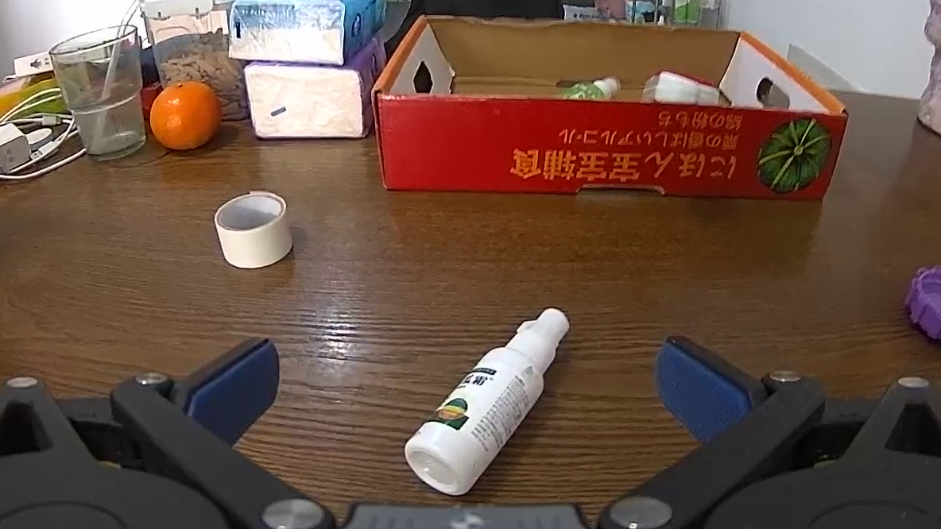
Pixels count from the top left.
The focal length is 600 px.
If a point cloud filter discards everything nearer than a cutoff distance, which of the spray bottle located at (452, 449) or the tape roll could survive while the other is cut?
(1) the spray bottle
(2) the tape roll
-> 2
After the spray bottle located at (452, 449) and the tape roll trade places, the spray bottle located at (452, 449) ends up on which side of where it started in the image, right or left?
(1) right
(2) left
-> 2
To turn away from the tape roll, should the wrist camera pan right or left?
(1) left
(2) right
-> 2
